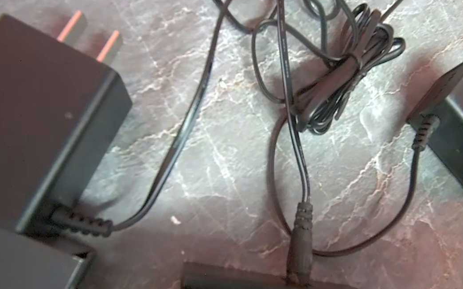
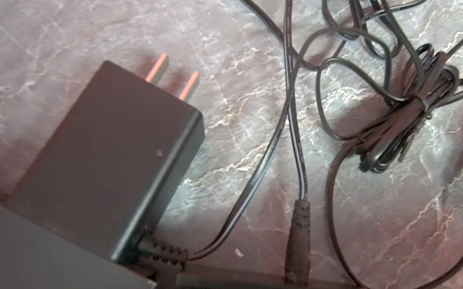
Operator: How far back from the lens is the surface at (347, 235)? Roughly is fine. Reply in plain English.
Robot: Close to 115 millimetres.
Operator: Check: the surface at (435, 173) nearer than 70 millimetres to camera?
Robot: no
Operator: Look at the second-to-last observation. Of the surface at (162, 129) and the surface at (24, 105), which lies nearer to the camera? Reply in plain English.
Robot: The surface at (24, 105) is nearer.
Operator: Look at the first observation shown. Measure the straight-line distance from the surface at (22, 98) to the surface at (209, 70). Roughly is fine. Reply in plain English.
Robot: Looks like 63 millimetres.
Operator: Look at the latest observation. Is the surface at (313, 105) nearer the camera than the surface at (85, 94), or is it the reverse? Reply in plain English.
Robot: That's the surface at (85, 94).
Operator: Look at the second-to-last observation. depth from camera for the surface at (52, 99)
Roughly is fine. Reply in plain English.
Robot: Around 93 millimetres.
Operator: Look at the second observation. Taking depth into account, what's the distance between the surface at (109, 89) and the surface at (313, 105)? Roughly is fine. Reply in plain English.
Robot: 80 millimetres
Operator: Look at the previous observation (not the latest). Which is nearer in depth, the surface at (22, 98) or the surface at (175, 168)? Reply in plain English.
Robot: The surface at (22, 98) is nearer the lens.
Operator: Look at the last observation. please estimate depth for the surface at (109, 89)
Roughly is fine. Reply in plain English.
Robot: About 101 millimetres from the camera.
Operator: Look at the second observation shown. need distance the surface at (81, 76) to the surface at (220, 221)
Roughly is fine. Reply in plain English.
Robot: Best guess: 76 millimetres.
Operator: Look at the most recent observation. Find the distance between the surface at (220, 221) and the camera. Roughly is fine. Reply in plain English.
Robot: Its depth is about 115 millimetres.
